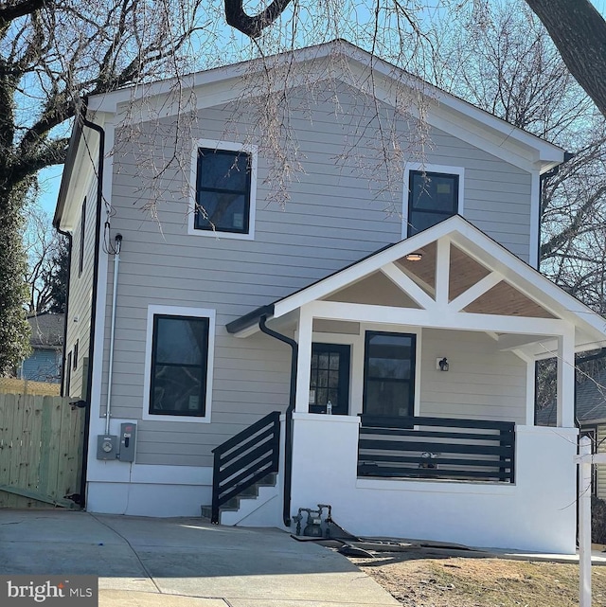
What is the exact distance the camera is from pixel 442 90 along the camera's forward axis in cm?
854

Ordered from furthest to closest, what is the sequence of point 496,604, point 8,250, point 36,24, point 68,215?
1. point 8,250
2. point 68,215
3. point 36,24
4. point 496,604

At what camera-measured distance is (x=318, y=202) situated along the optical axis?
1440 cm

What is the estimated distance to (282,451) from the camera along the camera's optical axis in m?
12.2

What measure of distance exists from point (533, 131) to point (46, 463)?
1740 cm

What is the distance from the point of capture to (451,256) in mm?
12680

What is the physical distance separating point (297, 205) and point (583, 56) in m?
8.73

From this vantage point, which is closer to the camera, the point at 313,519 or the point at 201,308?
the point at 313,519

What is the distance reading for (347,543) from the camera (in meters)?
10.3

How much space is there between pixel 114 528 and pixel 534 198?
8761mm

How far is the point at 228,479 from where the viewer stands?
1385cm

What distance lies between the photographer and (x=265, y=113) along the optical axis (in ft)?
27.4

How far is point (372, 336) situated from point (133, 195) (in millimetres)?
4251

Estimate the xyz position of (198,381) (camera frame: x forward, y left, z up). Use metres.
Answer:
(13.70, 1.55, -1.15)

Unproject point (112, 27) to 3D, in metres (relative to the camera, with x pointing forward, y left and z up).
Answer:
(10.37, 2.14, 3.08)

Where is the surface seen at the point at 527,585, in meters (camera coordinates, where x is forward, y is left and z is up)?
(8.62, -2.09, -2.62)

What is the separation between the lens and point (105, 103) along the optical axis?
13242mm

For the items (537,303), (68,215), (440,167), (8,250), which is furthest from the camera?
(8,250)

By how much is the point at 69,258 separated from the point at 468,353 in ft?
32.5

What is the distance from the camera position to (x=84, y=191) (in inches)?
672

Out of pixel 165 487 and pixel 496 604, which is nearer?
pixel 496 604

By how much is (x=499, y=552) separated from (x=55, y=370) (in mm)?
33889

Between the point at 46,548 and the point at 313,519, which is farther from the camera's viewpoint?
the point at 313,519
